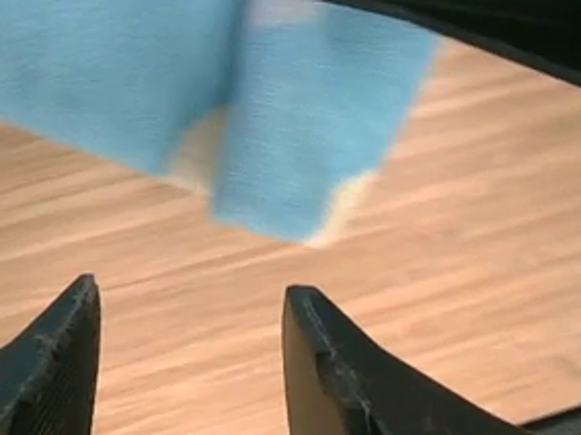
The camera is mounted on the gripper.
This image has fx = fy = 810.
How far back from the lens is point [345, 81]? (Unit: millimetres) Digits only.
212
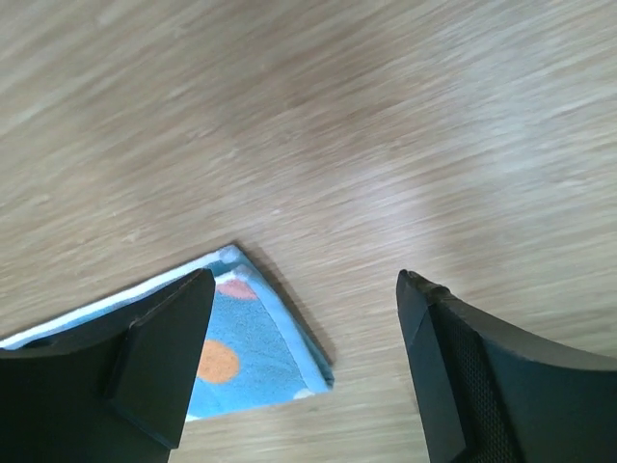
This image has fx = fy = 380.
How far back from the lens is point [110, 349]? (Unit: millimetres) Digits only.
74
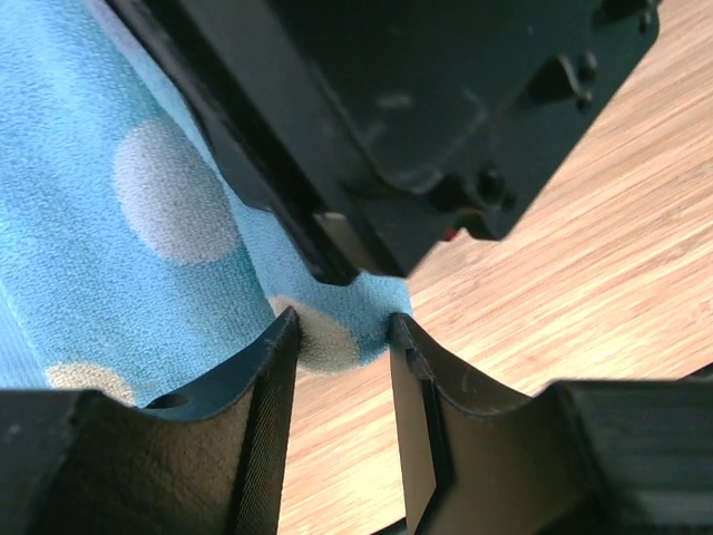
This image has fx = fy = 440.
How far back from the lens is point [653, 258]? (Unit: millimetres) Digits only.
177
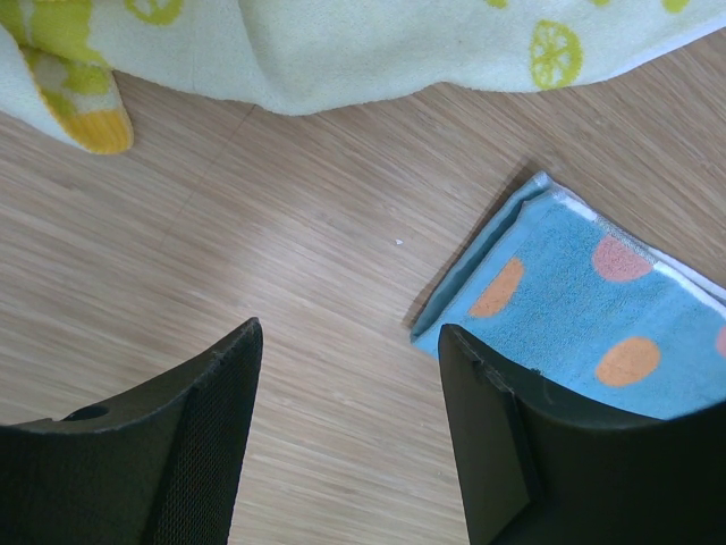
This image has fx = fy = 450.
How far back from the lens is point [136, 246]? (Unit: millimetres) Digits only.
233
